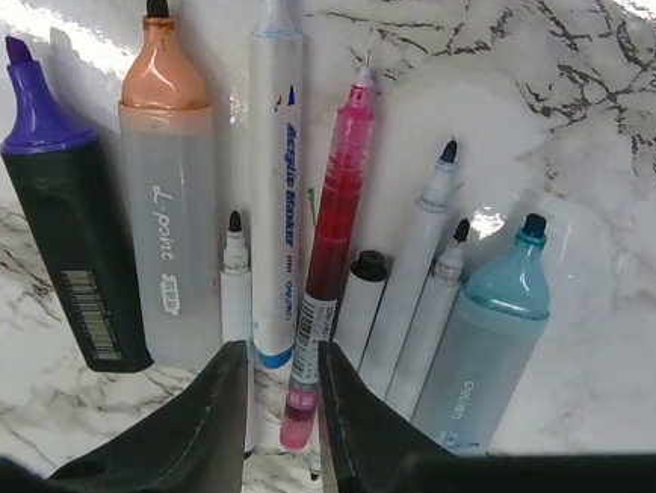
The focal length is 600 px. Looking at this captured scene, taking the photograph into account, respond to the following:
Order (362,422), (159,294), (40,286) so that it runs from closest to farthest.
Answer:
(362,422) < (159,294) < (40,286)

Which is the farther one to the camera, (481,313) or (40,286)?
(40,286)

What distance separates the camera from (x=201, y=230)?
15.6 centimetres

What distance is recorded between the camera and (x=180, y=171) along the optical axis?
14.8 cm

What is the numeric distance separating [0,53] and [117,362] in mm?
93

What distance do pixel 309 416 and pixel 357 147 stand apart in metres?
0.087

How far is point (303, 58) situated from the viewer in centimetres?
14.5

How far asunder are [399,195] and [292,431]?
8.3cm

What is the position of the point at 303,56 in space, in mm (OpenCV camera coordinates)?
(-6, -45, 145)

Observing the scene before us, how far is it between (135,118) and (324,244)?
2.21 inches

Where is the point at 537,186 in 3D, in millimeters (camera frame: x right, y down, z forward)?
(52, -15, 149)

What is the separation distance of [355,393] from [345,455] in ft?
0.087

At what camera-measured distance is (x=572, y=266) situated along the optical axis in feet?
0.514

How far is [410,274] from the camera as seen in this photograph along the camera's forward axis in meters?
0.157

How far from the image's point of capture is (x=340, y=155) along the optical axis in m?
0.145

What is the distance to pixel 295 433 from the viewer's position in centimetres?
18.6

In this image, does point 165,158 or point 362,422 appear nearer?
point 362,422

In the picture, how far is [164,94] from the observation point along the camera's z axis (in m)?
0.141

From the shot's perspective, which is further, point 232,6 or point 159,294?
point 159,294

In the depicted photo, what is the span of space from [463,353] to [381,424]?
75 mm

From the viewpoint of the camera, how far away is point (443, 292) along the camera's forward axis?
15.7cm

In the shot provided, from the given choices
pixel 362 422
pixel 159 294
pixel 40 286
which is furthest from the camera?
pixel 40 286

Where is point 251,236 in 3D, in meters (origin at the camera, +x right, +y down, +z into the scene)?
(-0.020, -0.002, 0.158)
